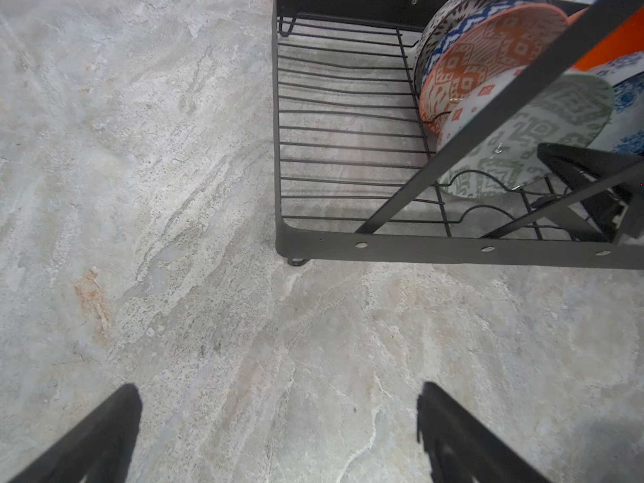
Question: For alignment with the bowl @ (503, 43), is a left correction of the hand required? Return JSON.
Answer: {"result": false}

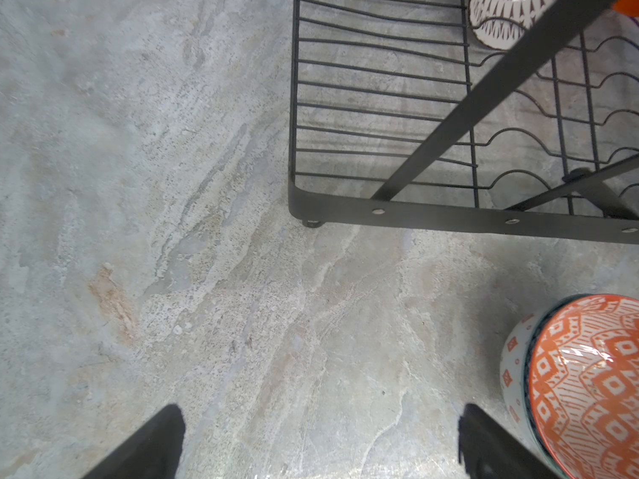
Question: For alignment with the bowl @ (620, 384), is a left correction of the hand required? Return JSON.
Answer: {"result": false}

